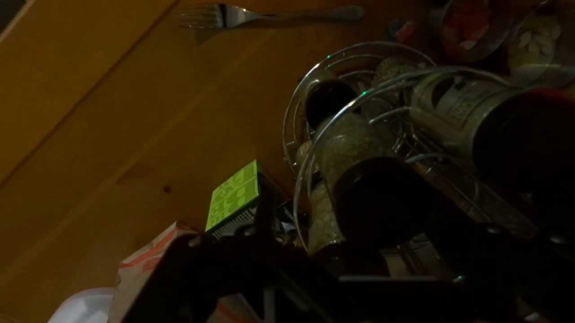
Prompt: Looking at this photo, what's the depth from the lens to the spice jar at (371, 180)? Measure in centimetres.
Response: It's about 14.6 cm away.

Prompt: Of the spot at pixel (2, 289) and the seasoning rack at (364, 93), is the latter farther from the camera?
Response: No

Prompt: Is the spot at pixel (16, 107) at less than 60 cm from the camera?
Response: Yes

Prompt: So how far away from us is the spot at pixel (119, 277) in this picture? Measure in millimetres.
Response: 393 mm.

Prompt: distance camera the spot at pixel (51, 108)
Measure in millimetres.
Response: Looks like 346 mm.

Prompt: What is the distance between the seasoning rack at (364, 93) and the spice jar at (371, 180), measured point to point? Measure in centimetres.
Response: About 7.7 cm.

